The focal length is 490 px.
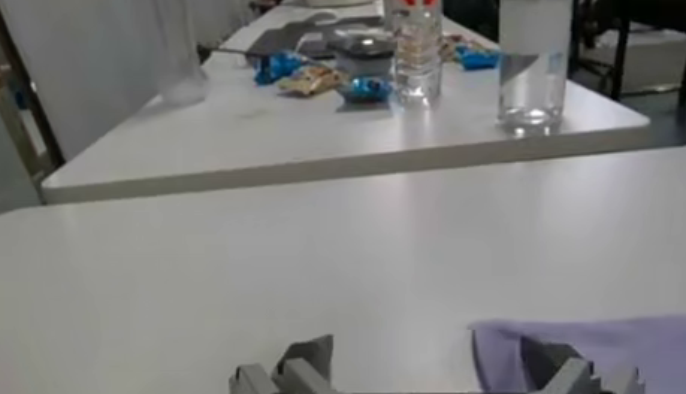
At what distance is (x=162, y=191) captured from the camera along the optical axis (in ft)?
1.564

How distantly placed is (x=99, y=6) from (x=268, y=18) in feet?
2.947

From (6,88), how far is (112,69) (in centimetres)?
186.3

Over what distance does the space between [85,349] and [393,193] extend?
0.225 metres

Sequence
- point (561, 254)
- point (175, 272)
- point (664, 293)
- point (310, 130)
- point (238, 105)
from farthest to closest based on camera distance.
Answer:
1. point (238, 105)
2. point (310, 130)
3. point (175, 272)
4. point (561, 254)
5. point (664, 293)

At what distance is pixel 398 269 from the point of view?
291 millimetres

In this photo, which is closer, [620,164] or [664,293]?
[664,293]

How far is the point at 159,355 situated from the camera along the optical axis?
25.0 centimetres

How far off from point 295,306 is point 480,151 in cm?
26.7

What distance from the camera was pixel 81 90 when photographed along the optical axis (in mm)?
1967

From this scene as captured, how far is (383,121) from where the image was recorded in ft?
1.815

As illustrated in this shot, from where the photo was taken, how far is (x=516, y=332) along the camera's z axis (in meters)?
0.227

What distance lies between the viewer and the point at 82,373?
9.68 inches

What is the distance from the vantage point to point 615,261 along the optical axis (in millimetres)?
269

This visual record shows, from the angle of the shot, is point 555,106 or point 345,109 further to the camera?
point 345,109

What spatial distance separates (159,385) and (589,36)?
386.4cm

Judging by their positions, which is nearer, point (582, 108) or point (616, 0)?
point (582, 108)

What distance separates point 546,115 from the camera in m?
0.479

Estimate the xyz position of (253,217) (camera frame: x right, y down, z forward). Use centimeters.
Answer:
(-6.5, 1.5, 37.4)

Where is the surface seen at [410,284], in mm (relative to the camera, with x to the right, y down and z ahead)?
(39, 50, 276)

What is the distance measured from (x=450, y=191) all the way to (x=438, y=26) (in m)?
0.307

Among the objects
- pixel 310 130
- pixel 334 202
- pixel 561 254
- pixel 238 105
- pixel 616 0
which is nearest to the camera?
pixel 561 254

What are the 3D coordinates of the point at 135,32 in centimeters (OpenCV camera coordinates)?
(-95.0, -75.7, 243.9)
